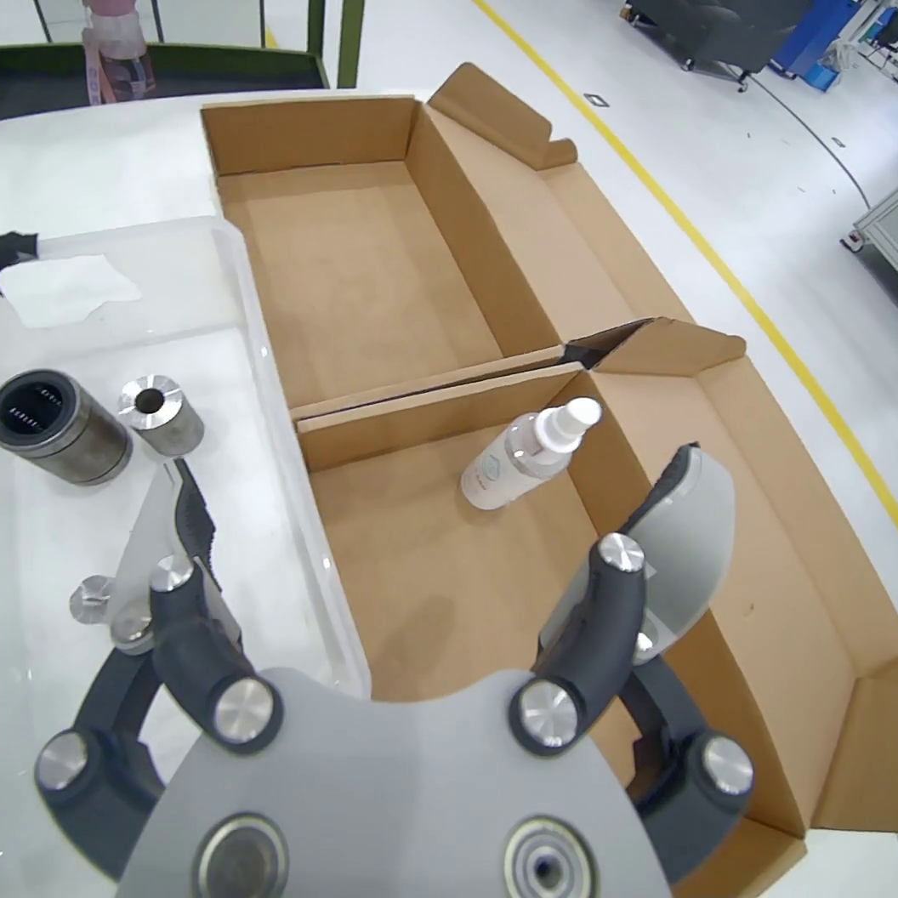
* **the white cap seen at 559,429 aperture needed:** 3.3 cm
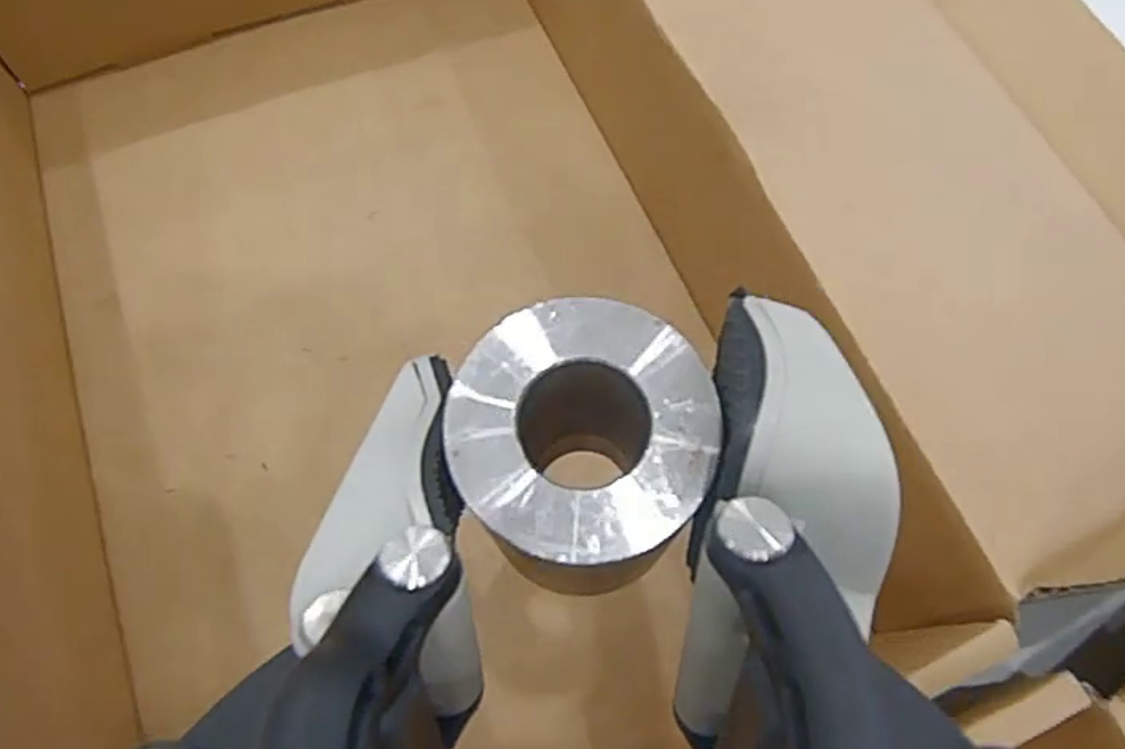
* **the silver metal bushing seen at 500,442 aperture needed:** 4.0 cm
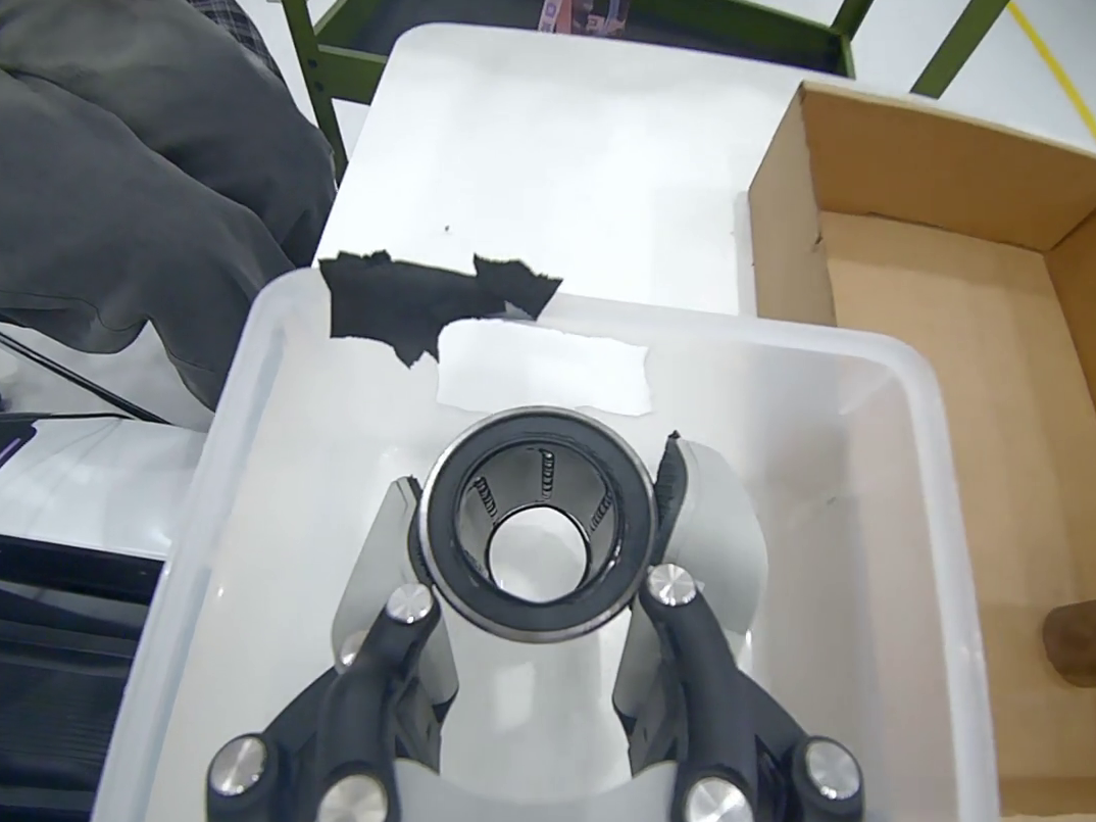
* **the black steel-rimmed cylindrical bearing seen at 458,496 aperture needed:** 5.0 cm
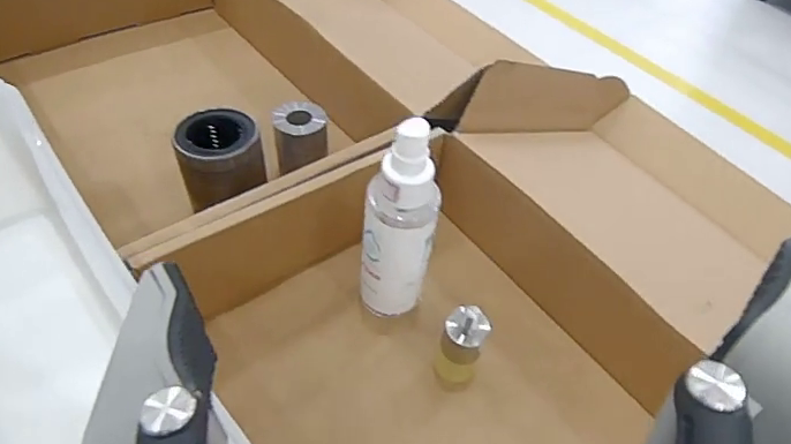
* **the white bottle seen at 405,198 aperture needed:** 3.9 cm
